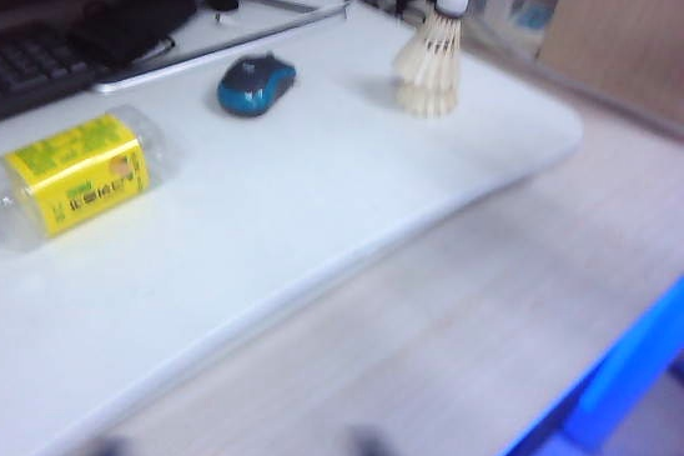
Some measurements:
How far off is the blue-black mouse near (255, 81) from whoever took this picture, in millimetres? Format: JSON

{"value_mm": 528}

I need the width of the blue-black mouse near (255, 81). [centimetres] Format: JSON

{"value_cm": 5.2}

